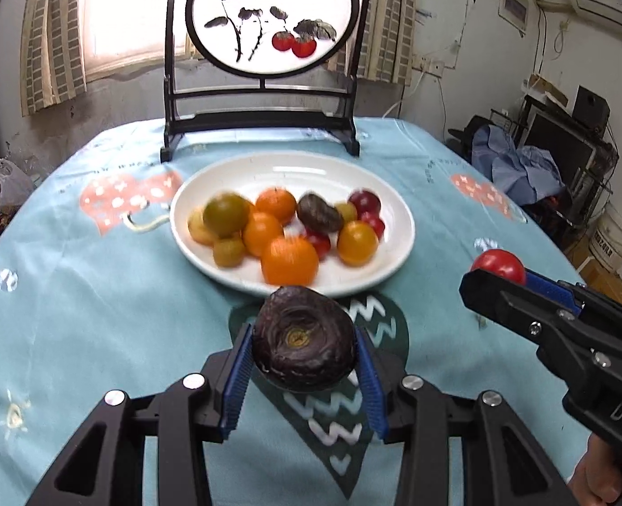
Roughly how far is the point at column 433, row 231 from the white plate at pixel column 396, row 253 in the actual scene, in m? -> I get 0.113 metres.
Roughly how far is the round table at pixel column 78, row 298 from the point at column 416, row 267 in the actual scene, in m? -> I get 0.342 metres.
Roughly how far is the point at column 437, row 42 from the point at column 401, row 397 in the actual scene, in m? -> I get 1.433 metres.
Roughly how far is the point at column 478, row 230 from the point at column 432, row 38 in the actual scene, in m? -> I get 1.148 metres.
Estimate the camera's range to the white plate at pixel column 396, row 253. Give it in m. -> About 0.251 metres from the camera.
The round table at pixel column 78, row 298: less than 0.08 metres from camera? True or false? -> false
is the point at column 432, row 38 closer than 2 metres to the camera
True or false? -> true
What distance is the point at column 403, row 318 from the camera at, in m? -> About 0.226 metres from the camera.
